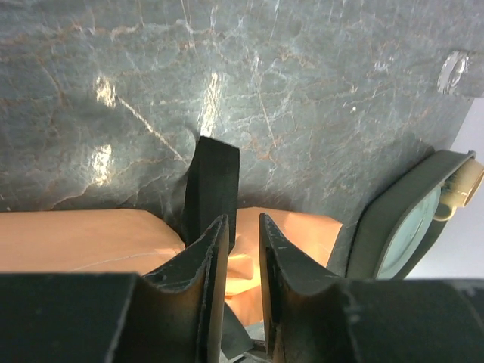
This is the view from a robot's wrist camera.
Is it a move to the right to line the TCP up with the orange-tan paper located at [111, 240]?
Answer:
nope
